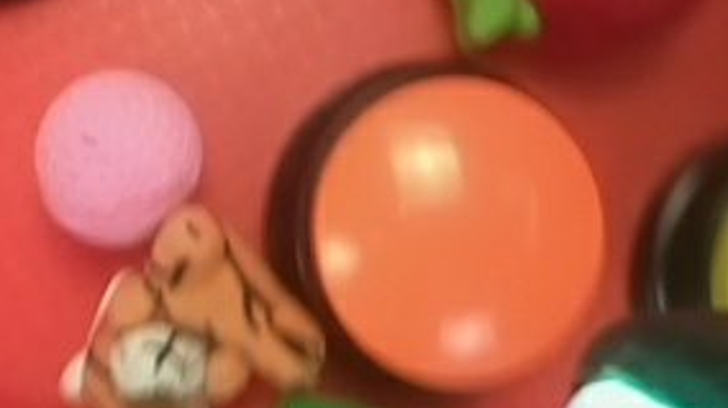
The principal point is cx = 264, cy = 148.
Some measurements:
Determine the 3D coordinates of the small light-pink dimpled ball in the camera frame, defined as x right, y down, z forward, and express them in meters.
-0.033, -0.001, 0.192
